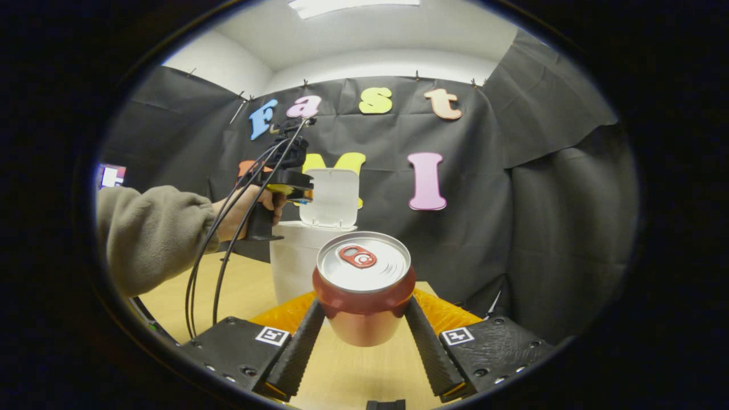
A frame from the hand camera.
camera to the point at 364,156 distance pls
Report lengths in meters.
0.841 m.
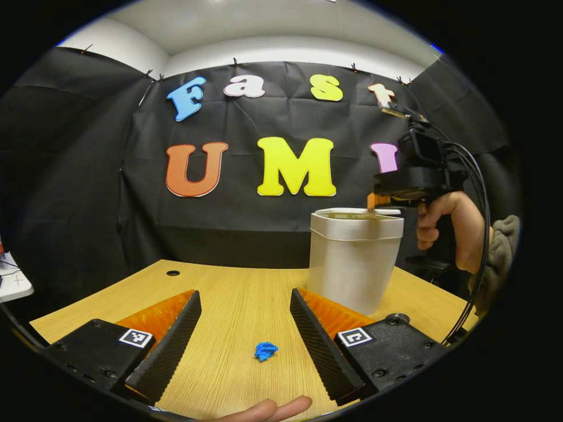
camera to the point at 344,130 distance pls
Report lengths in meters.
0.801 m.
